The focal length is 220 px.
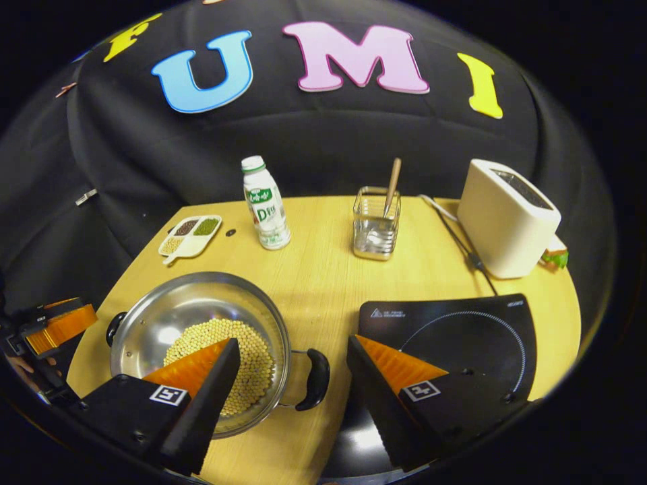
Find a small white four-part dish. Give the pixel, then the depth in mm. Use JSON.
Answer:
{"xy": [191, 235], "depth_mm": 483}

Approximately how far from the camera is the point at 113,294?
1.224ft

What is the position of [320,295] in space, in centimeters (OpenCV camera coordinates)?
(-0.3, 9.7, 34.4)

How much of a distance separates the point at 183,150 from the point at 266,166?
0.298 metres

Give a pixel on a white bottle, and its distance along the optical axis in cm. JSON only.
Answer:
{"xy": [265, 202], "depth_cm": 36.7}

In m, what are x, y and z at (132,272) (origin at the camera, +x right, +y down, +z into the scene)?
(-0.533, 0.094, 0.431)

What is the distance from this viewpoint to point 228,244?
472mm

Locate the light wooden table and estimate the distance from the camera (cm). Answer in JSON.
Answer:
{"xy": [323, 269], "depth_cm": 38.8}

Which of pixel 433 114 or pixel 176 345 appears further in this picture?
pixel 433 114

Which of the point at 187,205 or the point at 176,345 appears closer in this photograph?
the point at 176,345

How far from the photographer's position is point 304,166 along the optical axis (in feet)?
2.120

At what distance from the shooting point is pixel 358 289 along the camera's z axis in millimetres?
346

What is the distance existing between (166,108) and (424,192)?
2.994ft

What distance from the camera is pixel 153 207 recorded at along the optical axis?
2.105 feet

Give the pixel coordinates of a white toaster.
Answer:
(505, 217)

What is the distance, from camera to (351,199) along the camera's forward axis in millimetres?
557

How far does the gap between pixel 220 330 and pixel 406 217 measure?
0.458 metres

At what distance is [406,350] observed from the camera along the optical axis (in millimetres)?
210

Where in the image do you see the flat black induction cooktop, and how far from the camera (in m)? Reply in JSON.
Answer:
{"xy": [465, 330], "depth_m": 0.213}

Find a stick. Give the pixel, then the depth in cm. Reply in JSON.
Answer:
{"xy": [393, 182], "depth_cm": 38.7}

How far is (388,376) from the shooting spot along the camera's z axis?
87 millimetres

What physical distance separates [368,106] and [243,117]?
371 mm

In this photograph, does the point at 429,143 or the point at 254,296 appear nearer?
the point at 254,296
